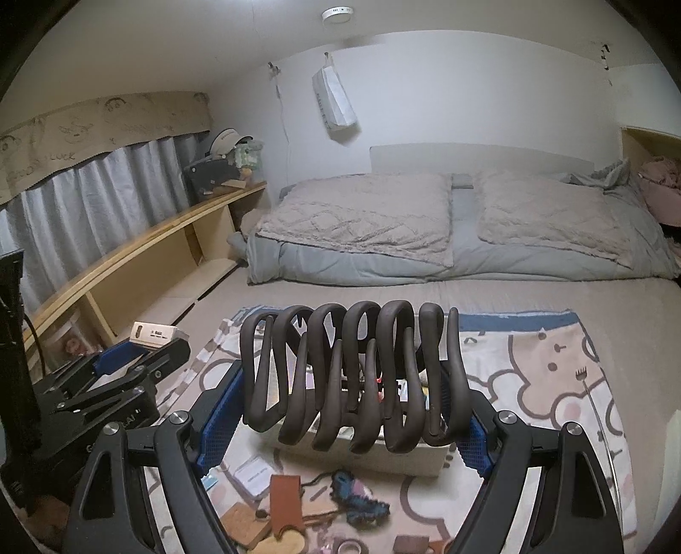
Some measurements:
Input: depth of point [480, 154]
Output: 91.2 centimeters
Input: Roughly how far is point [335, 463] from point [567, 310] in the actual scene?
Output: 69.4 centimeters
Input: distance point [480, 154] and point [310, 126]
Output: 78.6 centimeters
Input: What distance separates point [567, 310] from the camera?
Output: 53.0 centimeters
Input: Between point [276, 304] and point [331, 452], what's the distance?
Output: 56.2 centimeters
